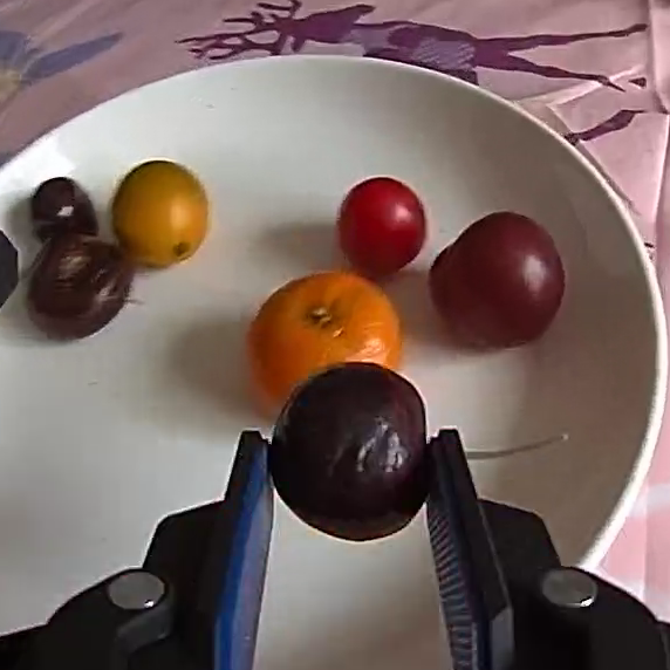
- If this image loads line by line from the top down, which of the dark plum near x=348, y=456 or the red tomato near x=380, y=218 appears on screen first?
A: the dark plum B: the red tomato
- B: the red tomato
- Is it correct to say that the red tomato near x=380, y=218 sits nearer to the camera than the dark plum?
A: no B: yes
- A: no
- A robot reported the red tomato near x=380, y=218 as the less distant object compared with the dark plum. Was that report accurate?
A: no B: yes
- A: no
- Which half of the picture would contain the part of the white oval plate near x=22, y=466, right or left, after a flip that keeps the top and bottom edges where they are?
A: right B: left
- A: right
